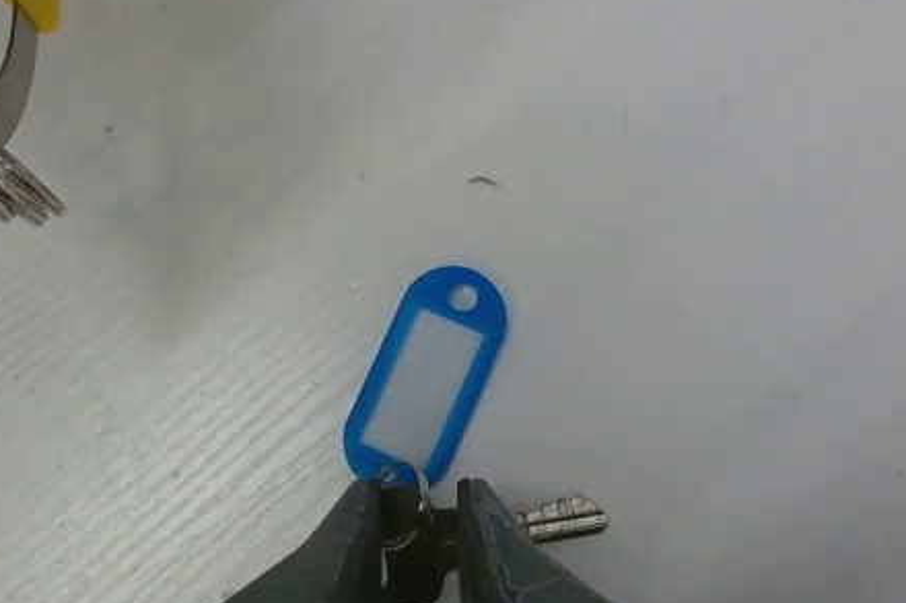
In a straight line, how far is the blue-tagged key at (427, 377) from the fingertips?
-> 2.5 centimetres
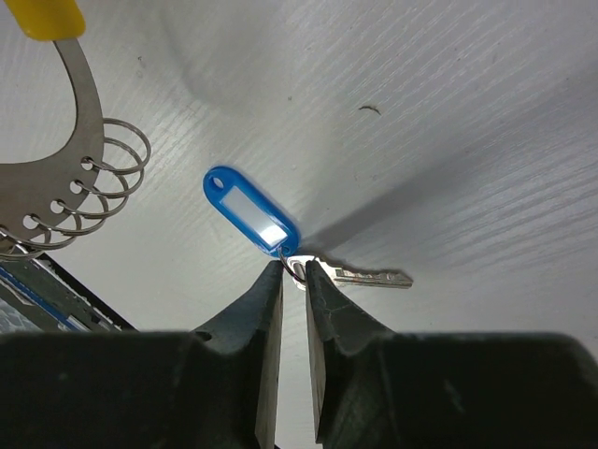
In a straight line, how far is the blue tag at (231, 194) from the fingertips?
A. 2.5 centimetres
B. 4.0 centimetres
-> B
